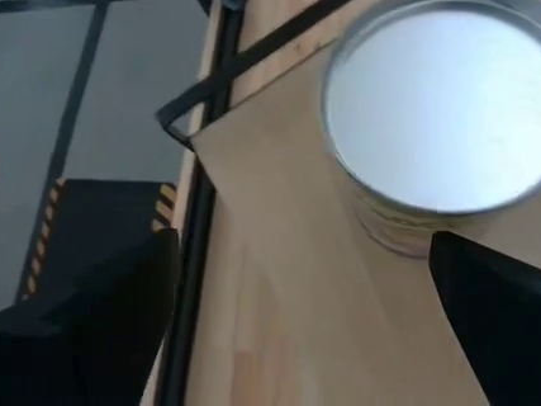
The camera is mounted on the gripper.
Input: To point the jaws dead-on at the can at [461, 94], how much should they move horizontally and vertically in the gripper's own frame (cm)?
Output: 3.7 cm right; 4.1 cm up.
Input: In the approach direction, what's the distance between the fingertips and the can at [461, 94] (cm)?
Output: 1.0 cm.
